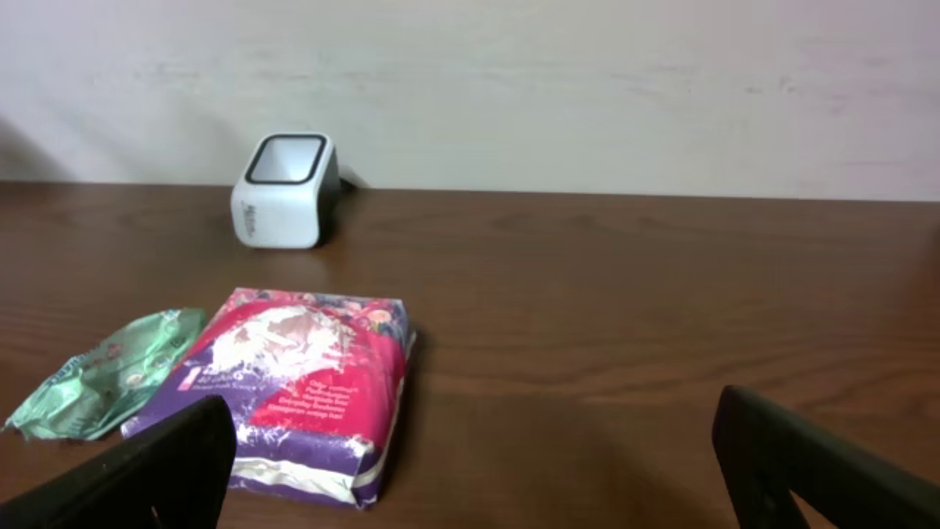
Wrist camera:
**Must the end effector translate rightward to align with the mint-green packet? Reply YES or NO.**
NO

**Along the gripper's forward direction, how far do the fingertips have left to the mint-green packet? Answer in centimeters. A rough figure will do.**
Something like 16 cm.

